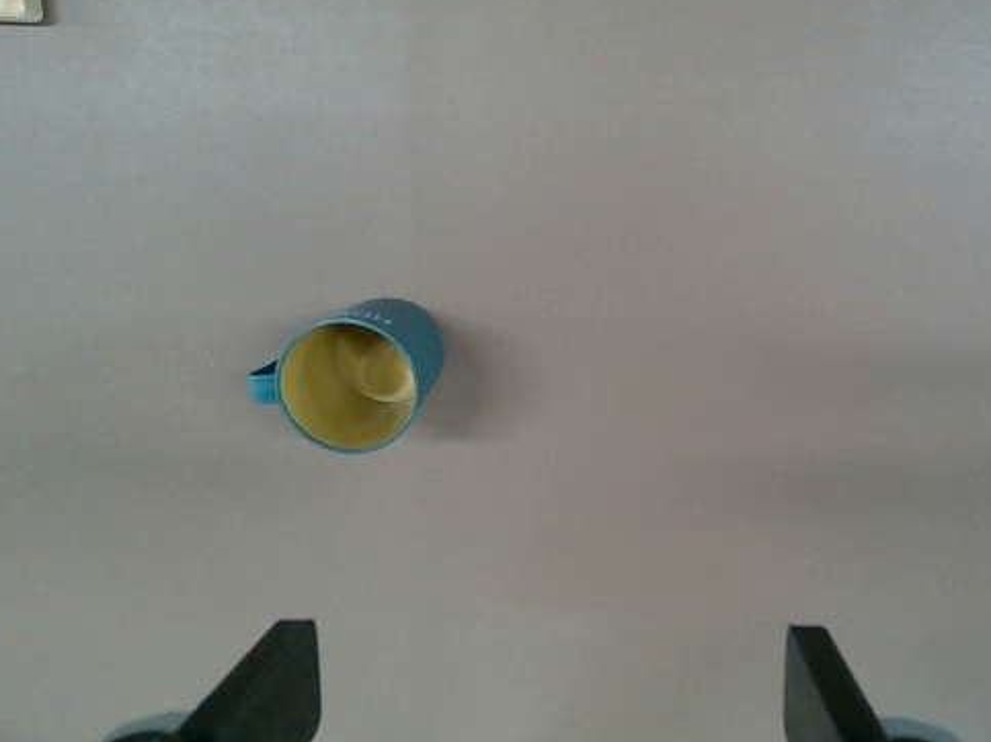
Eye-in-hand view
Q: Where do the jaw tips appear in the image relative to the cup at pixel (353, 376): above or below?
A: Below
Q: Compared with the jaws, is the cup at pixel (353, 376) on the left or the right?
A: left
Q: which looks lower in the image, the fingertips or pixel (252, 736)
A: Pixel (252, 736)
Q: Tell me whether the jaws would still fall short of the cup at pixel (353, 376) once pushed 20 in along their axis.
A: Nope
